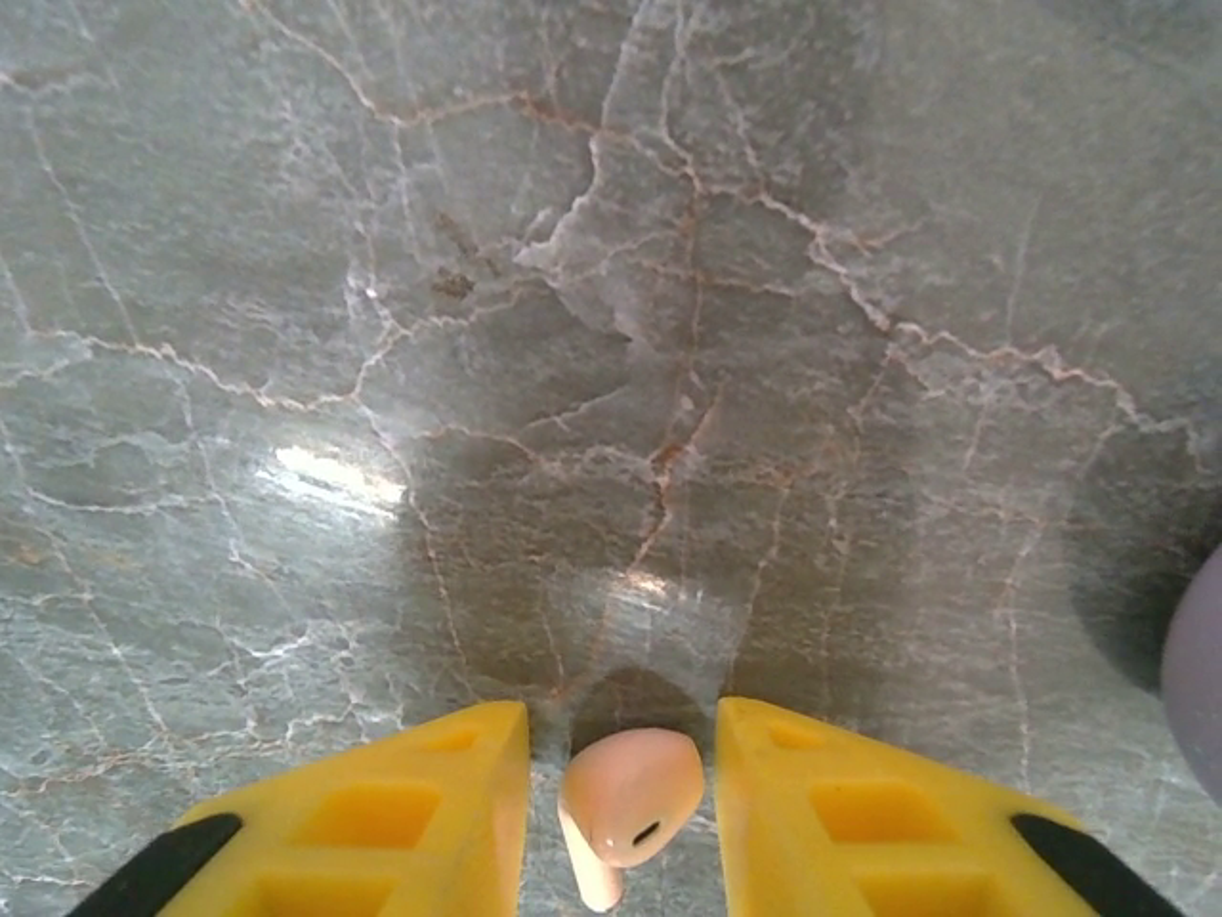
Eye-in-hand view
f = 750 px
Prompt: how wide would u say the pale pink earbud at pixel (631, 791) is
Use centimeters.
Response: Roughly 1.6 cm.

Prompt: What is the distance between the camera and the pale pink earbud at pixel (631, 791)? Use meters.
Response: Roughly 0.087 m.

